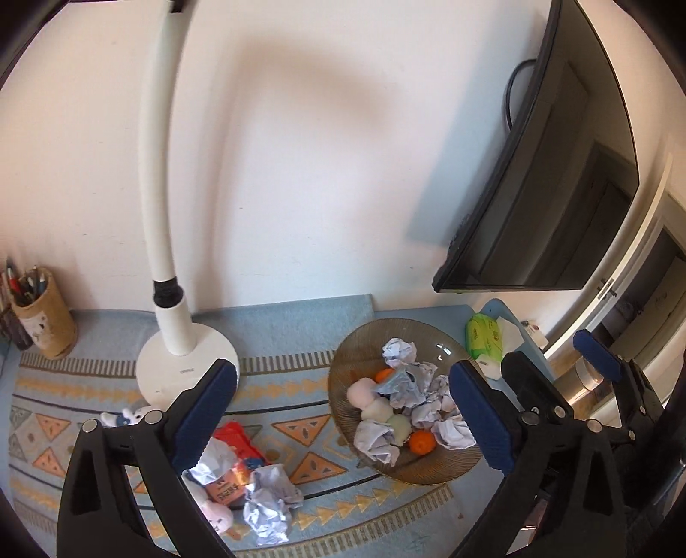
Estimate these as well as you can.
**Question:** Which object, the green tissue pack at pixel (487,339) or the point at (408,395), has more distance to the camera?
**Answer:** The green tissue pack at pixel (487,339)

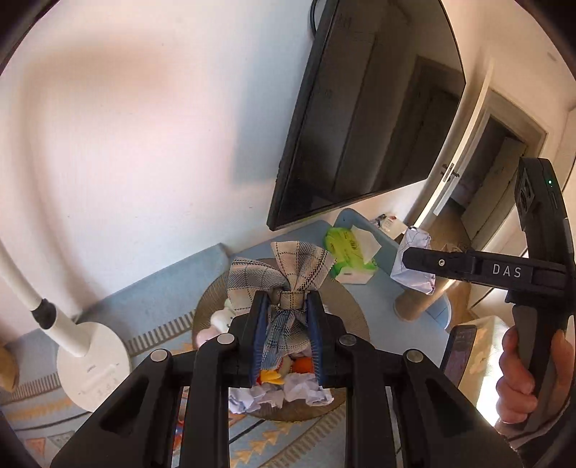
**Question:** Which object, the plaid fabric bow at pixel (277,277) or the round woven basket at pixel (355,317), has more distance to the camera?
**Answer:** The round woven basket

